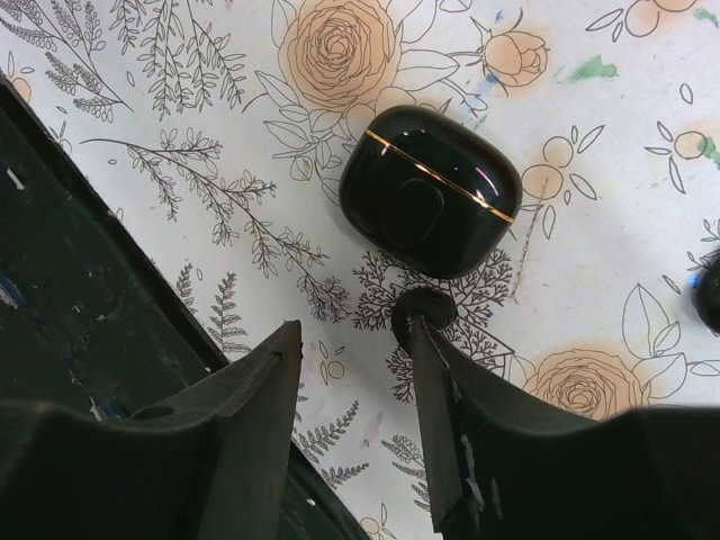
- Depth of the earbuds seen at [422, 304] from the viewer?
- 15.5 cm.
- Roughly how far is the spot at pixel [290, 178] from the spot at pixel [605, 242] in the actual scene?
- 11.0 cm.
- Depth to the floral desk seen at [608, 124], please.
- 13.4 cm.
- depth of the spot at pixel [290, 178]
- 16.3 cm.
